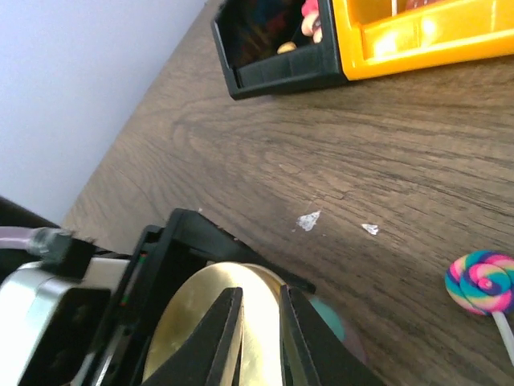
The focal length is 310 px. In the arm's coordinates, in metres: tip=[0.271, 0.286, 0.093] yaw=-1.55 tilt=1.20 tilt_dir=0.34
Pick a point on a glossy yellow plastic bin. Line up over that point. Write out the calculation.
Glossy yellow plastic bin: at (448, 31)
Spot straight below the gripper: (370, 349)
Gap right in the picture ≈ 0.086 m
Gap up in the picture ≈ 0.123 m
Picture right, in the arm's axes = (cos(yaw), sin(yaw)) = (cos(-1.55), sin(-1.55)) = (0.021, -1.000)
Picture up, in the arm's axes = (-sin(yaw), cos(yaw)) = (1.000, 0.021)
Move = gap right × picture right + gap up × picture up = 0.086 × (0.021, -1.000) + 0.123 × (1.000, 0.021) = (0.125, -0.083) m
Target = tip + move = (0.271, 0.286) + (0.125, -0.083) = (0.396, 0.203) m
Distance to move = √(0.125² + (-0.083)²) = 0.150 m
Lined up already (within 0.02 m)? 0.150 ≥ 0.02, so no
